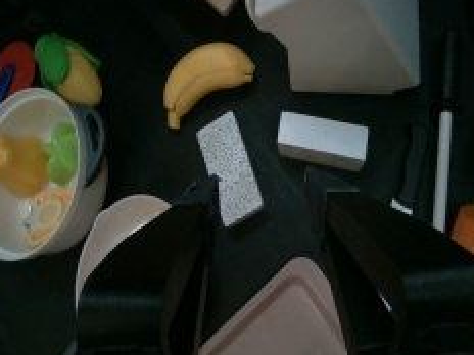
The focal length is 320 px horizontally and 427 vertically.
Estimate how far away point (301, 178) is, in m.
0.290
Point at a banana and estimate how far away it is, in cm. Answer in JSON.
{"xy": [205, 78], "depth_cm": 30.2}
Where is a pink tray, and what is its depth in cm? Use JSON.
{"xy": [291, 347], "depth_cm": 26.3}
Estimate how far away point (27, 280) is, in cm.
33.3
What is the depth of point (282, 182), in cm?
29.3
